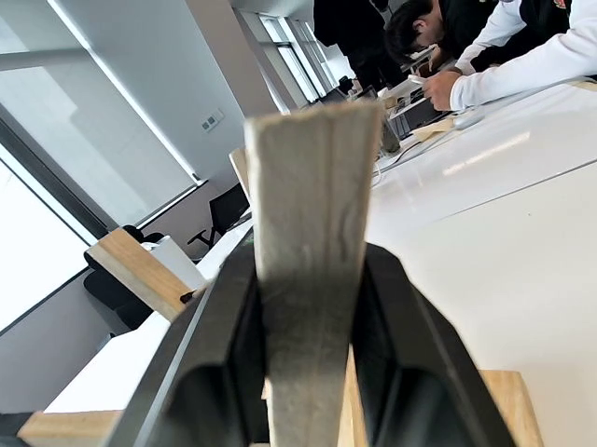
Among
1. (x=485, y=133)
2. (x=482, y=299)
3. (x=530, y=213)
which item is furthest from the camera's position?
(x=485, y=133)

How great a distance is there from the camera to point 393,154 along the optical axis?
765mm

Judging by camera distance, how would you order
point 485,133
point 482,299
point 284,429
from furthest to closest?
point 485,133, point 482,299, point 284,429

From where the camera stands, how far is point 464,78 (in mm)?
695

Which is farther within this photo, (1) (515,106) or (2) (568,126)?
(1) (515,106)

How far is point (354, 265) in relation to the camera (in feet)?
0.213

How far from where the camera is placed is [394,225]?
18.15 inches

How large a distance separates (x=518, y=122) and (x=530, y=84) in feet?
0.443

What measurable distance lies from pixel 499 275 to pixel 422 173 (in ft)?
1.113

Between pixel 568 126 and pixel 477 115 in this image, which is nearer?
pixel 568 126

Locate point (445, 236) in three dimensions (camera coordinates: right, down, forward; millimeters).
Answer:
(181, 0, 365)

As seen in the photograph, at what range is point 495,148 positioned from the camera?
475mm

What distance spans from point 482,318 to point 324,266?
24.1 centimetres

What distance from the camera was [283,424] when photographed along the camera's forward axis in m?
0.089

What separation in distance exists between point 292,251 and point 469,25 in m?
1.442

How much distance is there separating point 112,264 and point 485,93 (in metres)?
0.785

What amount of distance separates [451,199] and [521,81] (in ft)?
1.215

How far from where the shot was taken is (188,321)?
0.204 feet

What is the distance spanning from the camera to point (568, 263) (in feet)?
0.782

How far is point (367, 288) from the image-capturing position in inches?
2.60

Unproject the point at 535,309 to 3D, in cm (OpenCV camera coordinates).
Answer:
(18.3, 5.8, 22.5)

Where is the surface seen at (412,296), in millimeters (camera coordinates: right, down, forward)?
(24, 13, 63)

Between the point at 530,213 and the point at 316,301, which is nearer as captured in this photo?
the point at 316,301
